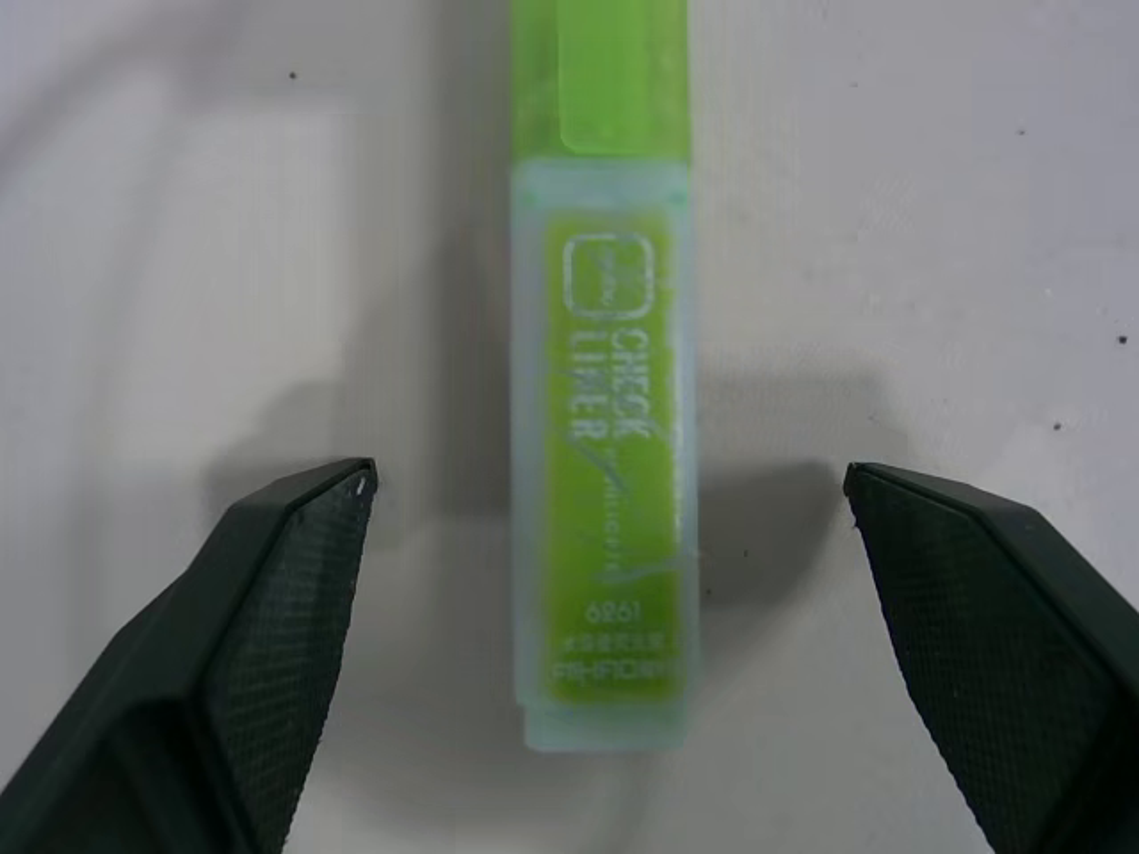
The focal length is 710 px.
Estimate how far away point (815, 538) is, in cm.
10.3
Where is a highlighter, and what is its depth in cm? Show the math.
Position in the image: (598, 445)
Opposite edges: (512, 376), (693, 373)
Span in pixels = sqrt((693 - 512)^2 + (376 - 373)^2) = 181 px
Physical span: about 2.1 cm
Distance from the camera = focal length * physical span / span in pixels = 710 * 2.1 / 181 = 8.2 cm
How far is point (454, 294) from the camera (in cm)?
10.4
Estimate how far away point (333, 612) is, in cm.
8.5
